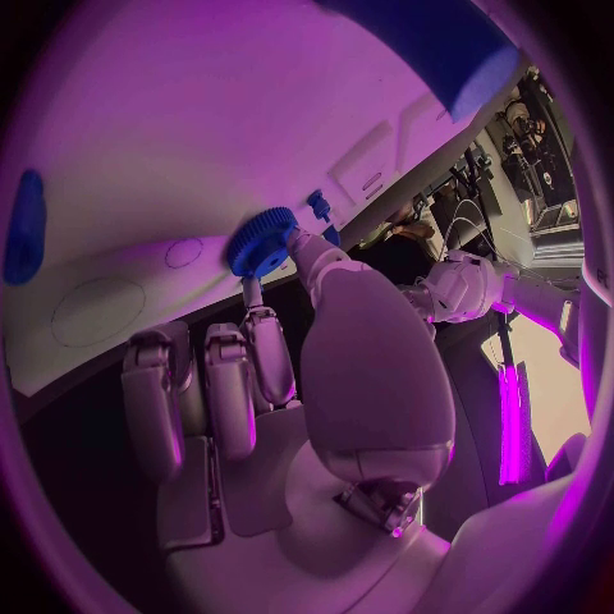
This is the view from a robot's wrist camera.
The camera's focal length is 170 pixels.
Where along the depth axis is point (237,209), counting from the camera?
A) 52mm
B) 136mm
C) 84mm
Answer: C) 84mm
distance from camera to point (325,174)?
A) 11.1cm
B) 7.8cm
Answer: A) 11.1cm
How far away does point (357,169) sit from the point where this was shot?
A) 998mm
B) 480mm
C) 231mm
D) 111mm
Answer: D) 111mm
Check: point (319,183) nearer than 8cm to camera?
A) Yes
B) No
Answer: B) No
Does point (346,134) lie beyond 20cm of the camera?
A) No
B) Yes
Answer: A) No
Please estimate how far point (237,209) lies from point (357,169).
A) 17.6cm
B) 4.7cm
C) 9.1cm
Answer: C) 9.1cm
